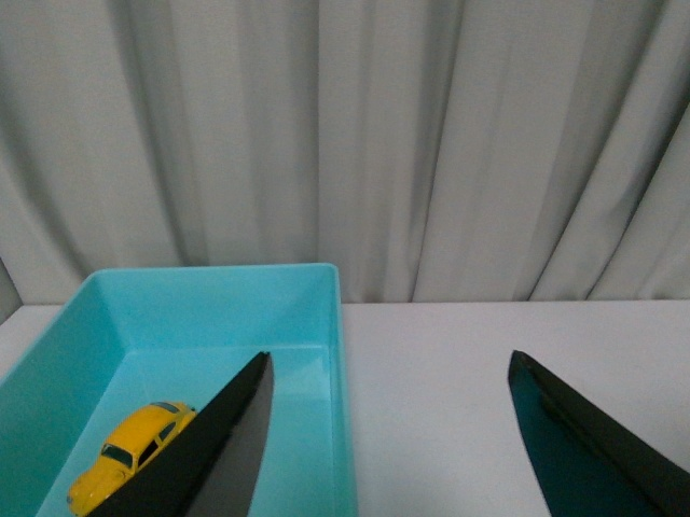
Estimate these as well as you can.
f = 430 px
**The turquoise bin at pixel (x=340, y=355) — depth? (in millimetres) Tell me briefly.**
I'd estimate 316 millimeters.

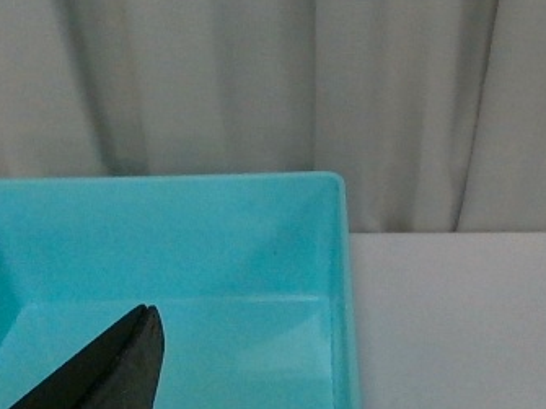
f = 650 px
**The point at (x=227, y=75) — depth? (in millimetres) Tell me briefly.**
I'd estimate 455 millimeters.

